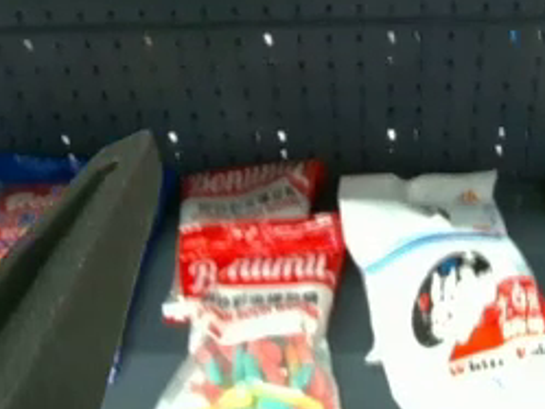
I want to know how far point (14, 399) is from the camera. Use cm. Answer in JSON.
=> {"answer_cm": 8.3}
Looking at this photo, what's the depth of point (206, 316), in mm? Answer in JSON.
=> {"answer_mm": 529}
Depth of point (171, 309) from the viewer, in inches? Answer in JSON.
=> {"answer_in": 22.7}
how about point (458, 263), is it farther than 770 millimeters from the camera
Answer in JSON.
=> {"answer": false}
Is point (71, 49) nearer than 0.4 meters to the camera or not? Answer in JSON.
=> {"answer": false}
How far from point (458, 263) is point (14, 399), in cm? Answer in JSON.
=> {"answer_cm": 44.5}
